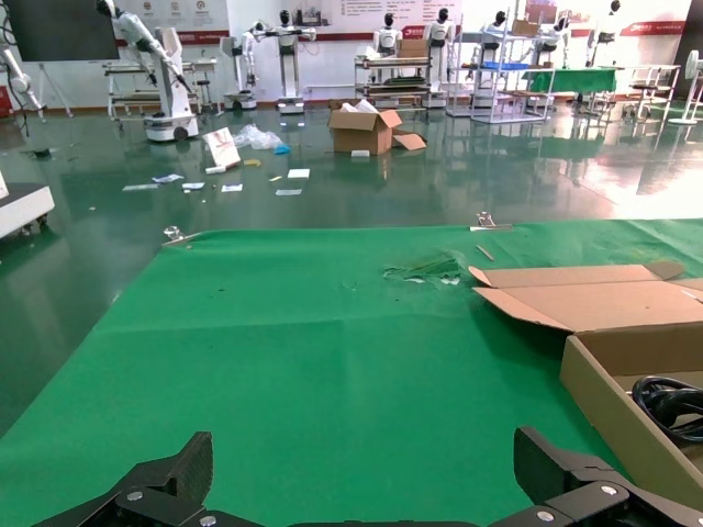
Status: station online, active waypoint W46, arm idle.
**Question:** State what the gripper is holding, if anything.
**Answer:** The gripper isn't holding anything; its black jaws are apart and empty.

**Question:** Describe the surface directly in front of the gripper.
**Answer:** It is a table covered with a green cloth or mat, clipped at the far edge.

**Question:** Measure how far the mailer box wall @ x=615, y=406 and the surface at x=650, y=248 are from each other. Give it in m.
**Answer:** Around 0.5 m.

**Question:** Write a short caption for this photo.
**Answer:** Gripper over a green-covered table in a robotics workspace

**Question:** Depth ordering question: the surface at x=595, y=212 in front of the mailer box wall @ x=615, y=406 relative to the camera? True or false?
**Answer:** false

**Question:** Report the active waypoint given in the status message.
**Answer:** The active waypoint is W46.

